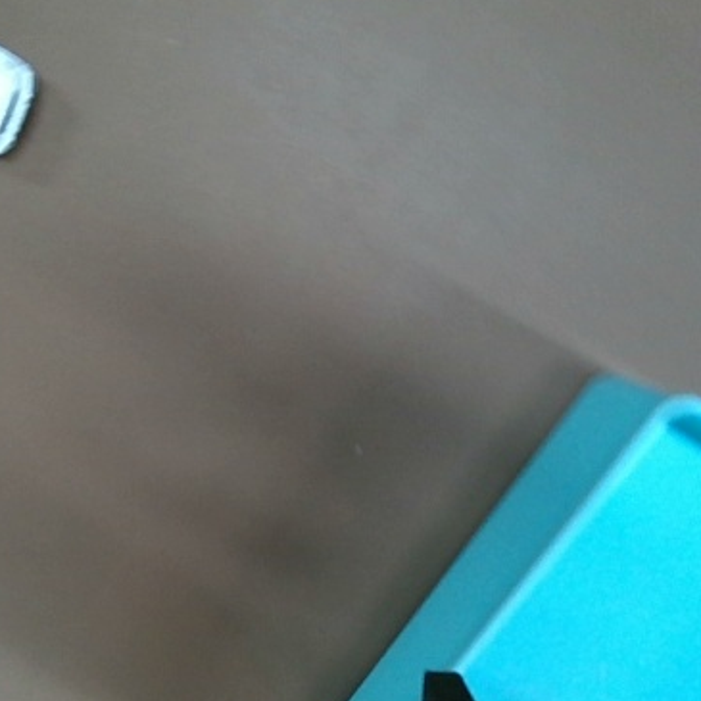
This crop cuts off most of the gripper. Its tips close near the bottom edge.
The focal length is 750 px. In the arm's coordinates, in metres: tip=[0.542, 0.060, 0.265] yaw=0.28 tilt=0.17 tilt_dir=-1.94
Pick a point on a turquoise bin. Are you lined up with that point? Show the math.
Turquoise bin: pixel (650, 619)
Going straight down, the gripper lands at: (286, 405)
Gap right in the image ≈ 0.215 m
Gap up in the image ≈ -0.126 m
Image right, in the arm's axes = (cos(yaw), sin(yaw)) = (cos(0.28), sin(0.28)) = (0.961, 0.276)
Image up, in the arm's axes = (-sin(yaw), cos(yaw)) = (-0.276, 0.961)
Move = gap right × image right + gap up × image up = 0.215 × (0.961, 0.276) + (-0.126) × (-0.276, 0.961) = (0.241, -0.062) m
Target = tip + move = (0.542, 0.060) + (0.241, -0.062) = (0.783, -0.002) m
Distance to move = √(0.241² + (-0.062)²) = 0.249 m
Lined up (within 0.02 m)? 0.249 ≥ 0.02, so no
